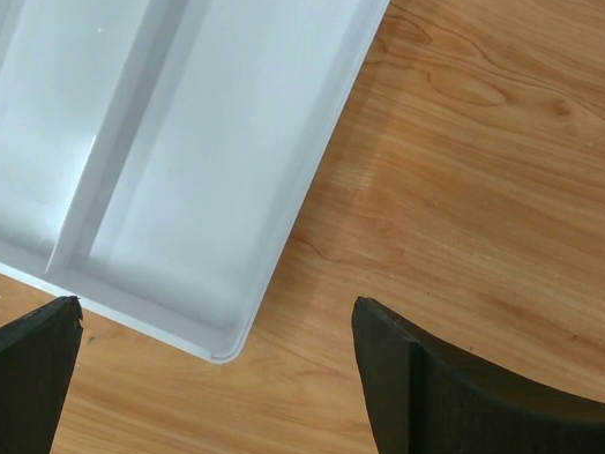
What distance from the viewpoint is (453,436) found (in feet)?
0.279

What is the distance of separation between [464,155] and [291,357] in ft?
0.485

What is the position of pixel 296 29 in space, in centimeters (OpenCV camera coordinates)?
(-0.4, -10.5, 26.9)

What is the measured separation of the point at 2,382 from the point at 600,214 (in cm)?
30.7

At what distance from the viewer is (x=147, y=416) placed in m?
0.278

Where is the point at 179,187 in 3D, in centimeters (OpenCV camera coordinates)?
(-6.8, -2.2, 26.8)

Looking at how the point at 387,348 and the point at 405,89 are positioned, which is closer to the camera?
the point at 387,348

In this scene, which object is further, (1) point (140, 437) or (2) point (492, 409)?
(1) point (140, 437)

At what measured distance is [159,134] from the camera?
0.869ft

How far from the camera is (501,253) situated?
0.293 meters

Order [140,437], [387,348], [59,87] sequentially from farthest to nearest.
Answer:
[140,437] > [59,87] > [387,348]

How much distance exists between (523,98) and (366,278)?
0.422 ft

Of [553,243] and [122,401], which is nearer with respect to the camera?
[122,401]

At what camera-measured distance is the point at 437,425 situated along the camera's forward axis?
3.59 inches

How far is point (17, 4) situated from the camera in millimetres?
251

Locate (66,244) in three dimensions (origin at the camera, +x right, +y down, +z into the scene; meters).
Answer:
(-0.129, 0.009, 0.256)

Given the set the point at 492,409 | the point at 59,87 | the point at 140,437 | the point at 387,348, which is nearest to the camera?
the point at 492,409

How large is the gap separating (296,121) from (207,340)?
0.126 metres

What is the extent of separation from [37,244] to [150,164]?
0.258ft

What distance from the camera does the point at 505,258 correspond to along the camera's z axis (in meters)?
0.294

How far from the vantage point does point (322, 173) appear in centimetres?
27.9

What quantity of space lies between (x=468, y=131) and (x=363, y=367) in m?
0.186

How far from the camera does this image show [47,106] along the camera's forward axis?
0.256m
